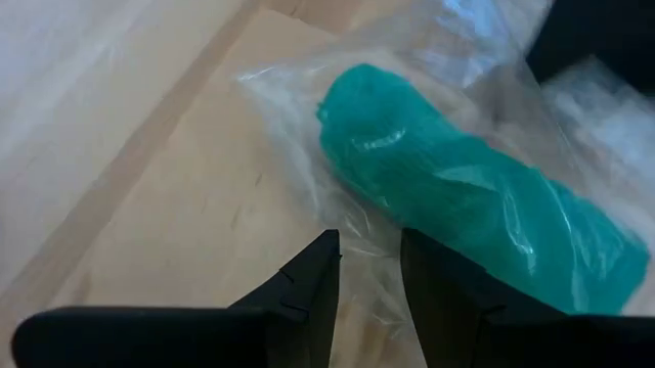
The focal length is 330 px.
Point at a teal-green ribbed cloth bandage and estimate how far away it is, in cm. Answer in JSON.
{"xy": [461, 193], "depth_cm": 10.9}
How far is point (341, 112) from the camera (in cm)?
12.4
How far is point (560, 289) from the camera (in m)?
0.10
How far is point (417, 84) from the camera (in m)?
0.15
